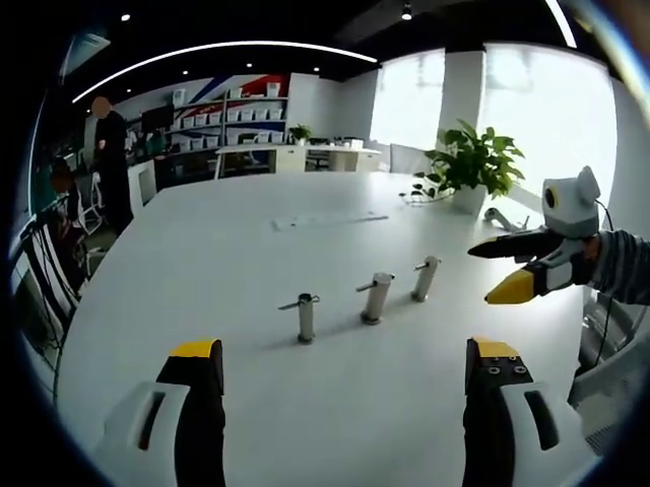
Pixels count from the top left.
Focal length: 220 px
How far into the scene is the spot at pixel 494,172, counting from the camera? Around 0.59 metres.
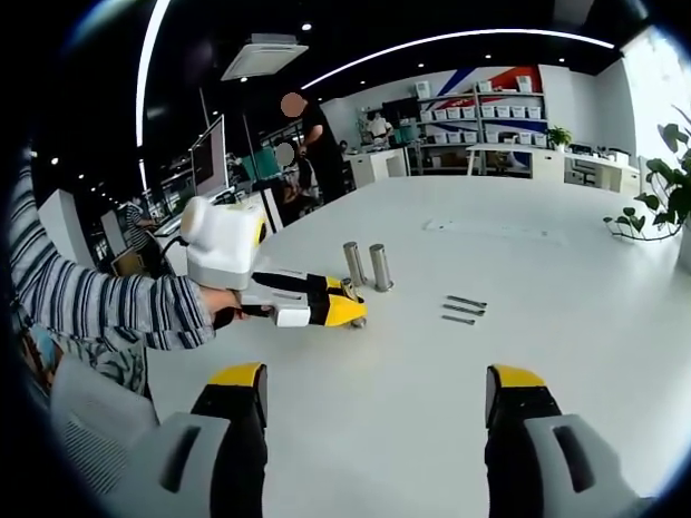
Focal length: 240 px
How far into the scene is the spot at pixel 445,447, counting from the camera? Around 0.12 metres.
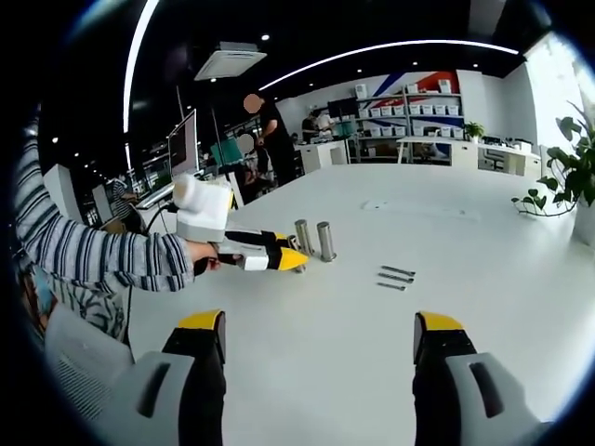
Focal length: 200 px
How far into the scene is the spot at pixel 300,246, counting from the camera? Around 0.34 metres.
